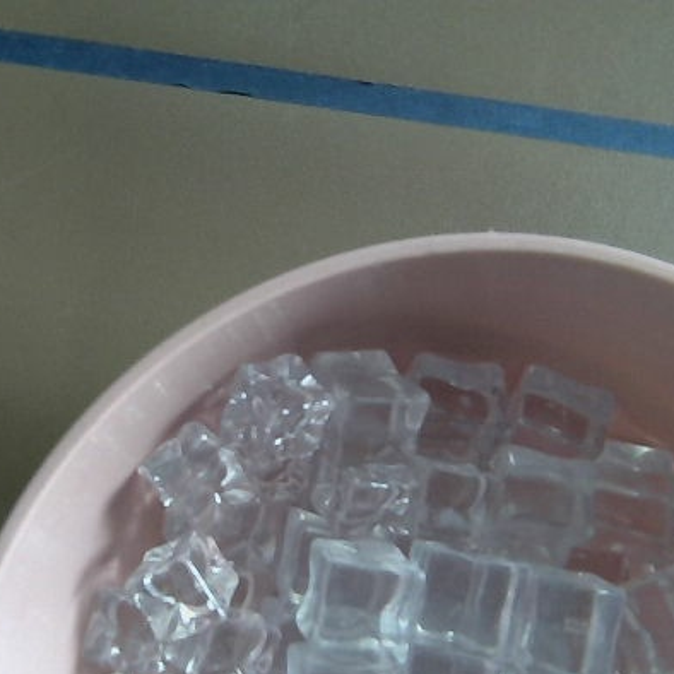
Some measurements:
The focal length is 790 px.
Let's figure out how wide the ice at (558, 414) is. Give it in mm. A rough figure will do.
Edge to edge, the ice at (558, 414) spans 25 mm.
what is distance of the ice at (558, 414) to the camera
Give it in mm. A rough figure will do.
The estimated depth of the ice at (558, 414) from the camera is 200 mm.
